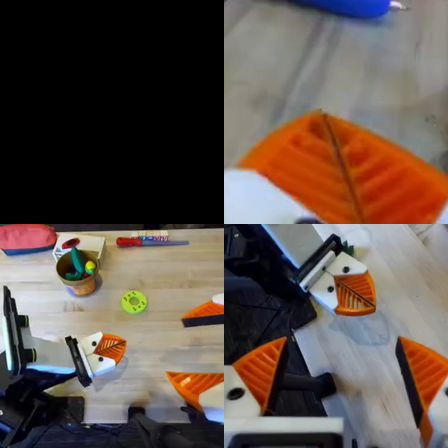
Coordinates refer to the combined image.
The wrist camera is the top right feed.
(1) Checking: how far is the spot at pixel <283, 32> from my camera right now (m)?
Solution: 0.618m
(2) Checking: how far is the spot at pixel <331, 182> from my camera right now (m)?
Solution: 0.139m
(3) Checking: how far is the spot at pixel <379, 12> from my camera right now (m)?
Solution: 0.676m
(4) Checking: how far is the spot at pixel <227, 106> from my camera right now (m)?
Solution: 0.477m
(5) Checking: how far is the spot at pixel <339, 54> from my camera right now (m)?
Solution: 0.608m
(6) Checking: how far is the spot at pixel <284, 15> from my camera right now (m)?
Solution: 0.651m
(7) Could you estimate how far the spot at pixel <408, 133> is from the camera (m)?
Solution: 0.519m
